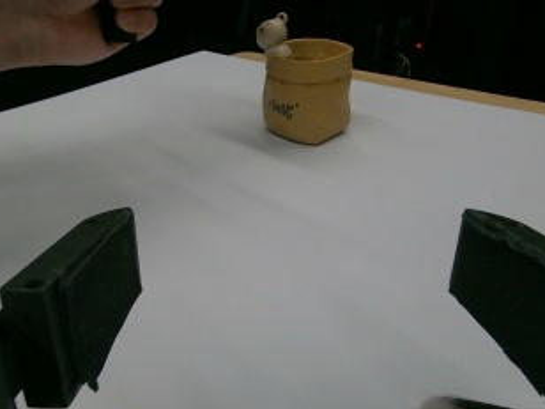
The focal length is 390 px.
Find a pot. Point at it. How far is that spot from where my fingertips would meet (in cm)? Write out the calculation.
Where the fingertips would meet: at (291, 234), depth: about 11.2 cm
Pot: at (308, 87), depth: about 32.5 cm
Forward = object depth - fingertip depth = 32.5 - 11.2 = 21.3 cm
Right of the fingertips: about 3.1 cm
Down from the fingertips: about -11.2 cm
Straight-line distance = sqrt(forward^2 + right^2 + down^2) = sqrt(21.3^2 + 3.1^2 + (-11.2)^2) = 24.3 cm
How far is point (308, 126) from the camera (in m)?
0.344
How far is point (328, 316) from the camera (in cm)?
20.1
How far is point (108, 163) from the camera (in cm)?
35.5
